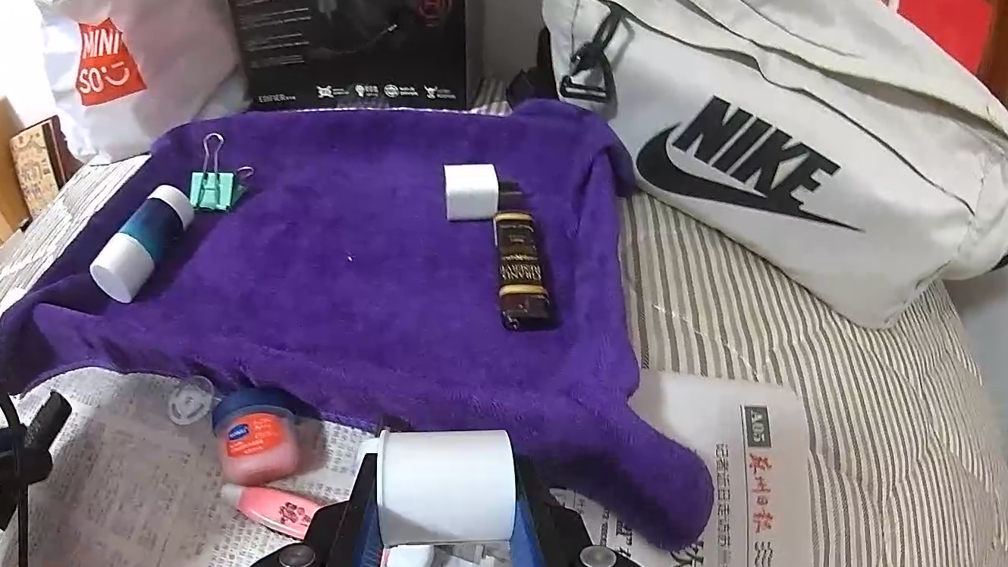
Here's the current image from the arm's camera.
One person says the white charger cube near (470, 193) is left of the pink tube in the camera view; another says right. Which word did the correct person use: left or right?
right

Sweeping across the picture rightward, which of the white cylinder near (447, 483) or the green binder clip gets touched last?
the white cylinder

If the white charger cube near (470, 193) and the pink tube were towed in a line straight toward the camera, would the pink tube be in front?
yes

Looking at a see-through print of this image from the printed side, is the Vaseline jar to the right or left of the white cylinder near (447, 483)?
left

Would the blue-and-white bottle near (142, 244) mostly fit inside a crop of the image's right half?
no

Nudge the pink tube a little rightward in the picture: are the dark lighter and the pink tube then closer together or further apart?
closer together

